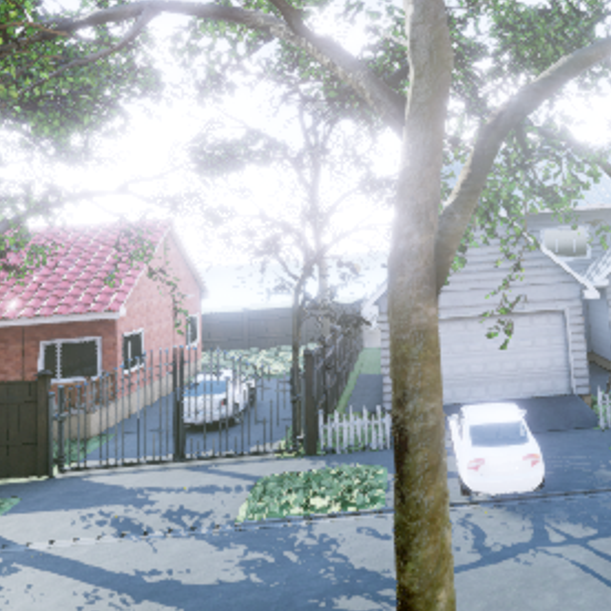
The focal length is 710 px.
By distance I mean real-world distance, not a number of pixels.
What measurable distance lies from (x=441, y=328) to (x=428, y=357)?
15.2 meters

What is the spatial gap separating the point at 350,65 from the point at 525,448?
10.3 metres

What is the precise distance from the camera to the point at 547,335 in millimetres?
20723

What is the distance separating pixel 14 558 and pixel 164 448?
21.8ft

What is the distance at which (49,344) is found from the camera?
26604 millimetres

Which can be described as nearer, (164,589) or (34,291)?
(164,589)

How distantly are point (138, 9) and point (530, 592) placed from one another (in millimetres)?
9937

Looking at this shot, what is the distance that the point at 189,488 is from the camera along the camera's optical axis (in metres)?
18.5

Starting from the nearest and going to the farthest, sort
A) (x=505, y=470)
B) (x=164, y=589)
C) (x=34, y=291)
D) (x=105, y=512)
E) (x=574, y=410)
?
(x=164, y=589), (x=505, y=470), (x=105, y=512), (x=574, y=410), (x=34, y=291)

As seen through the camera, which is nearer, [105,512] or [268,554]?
[268,554]

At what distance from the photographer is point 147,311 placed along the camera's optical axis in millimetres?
29061

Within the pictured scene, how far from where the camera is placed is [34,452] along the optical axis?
20.9m

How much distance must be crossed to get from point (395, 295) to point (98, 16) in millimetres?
6003

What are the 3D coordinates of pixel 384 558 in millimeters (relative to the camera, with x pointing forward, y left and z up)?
(13207, -1484, -4161)

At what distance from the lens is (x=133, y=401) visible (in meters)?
27.9

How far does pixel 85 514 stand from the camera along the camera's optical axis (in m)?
17.7

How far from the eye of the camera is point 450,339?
21.1 meters

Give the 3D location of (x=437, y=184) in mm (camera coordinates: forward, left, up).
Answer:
(6267, -1200, 1087)

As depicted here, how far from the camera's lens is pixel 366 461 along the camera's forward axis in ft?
61.4

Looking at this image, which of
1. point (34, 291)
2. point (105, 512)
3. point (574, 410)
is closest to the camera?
point (105, 512)

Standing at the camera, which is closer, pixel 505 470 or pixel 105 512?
pixel 505 470

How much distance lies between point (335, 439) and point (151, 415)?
895 centimetres

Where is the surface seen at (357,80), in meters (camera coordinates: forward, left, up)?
(6.88, -0.52, 2.25)
